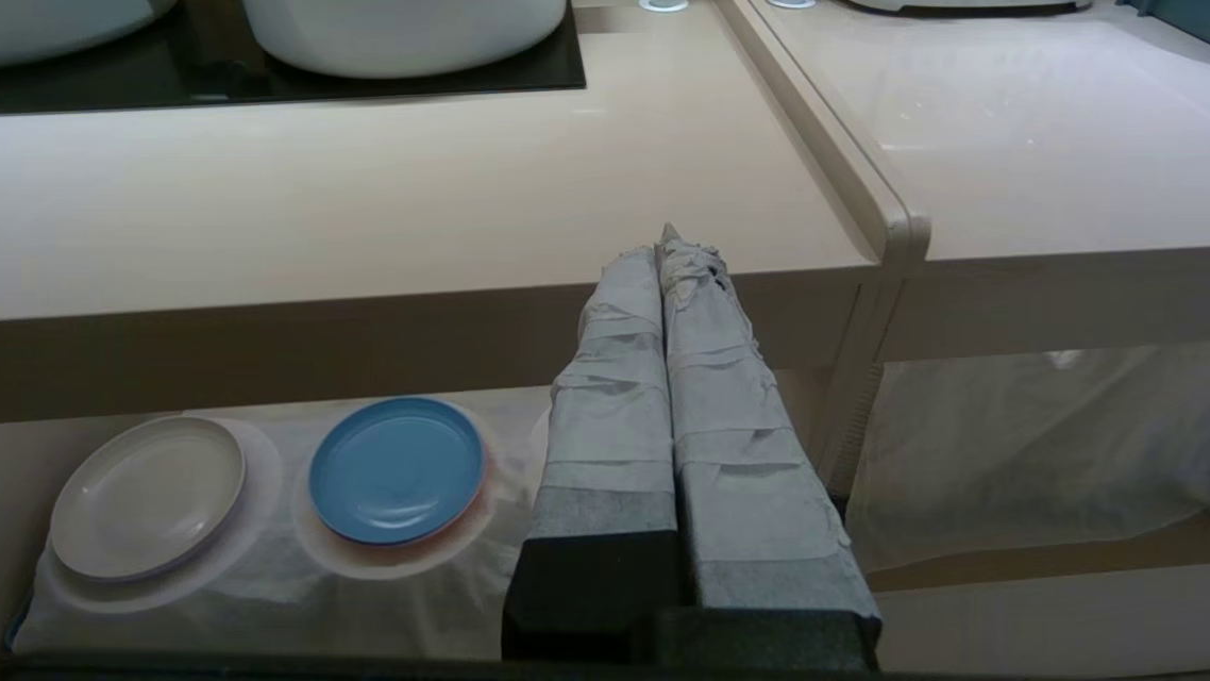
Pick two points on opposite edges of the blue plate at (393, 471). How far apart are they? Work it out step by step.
Physical size ≈ 19.0 cm
Edges: (313, 500), (480, 441)
Size in pixels = √((480 − 313)² + (500 − 441)²) = 177 px
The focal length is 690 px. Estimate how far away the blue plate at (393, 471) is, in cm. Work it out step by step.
Distance from the camera = focal length × physical size / size in pixels = 690 × 19.0 / 177 = 74.1 cm
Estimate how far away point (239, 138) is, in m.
0.543
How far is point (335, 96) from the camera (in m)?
0.598
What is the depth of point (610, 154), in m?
0.521
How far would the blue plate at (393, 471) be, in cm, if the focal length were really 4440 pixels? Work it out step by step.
Distance from the camera = focal length × physical size / size in pixels = 4440 × 19.0 / 177 = 476.6 cm
